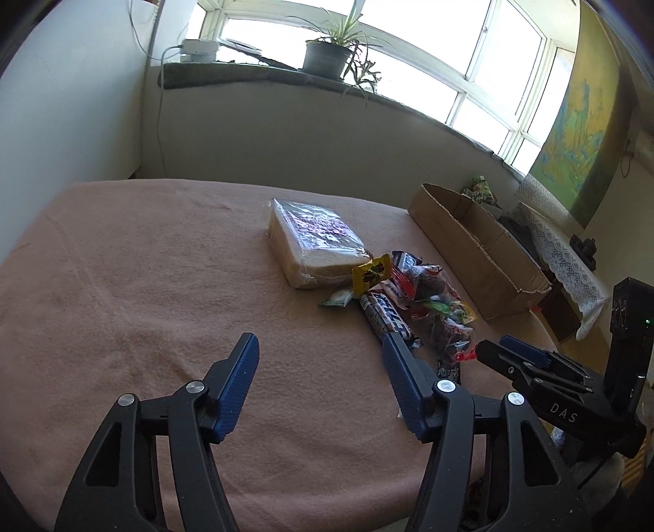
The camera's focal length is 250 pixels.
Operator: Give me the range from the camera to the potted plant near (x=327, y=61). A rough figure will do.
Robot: Estimated at 52 cm.
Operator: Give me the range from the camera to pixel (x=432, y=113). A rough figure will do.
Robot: Estimated at 133 cm.
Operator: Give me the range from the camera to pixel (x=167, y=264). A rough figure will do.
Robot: Estimated at 21 cm.
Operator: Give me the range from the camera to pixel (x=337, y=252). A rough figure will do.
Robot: Estimated at 23 cm.
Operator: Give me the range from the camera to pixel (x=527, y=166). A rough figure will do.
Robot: Estimated at 154 cm.
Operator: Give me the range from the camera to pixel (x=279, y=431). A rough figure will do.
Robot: Estimated at 14 cm.
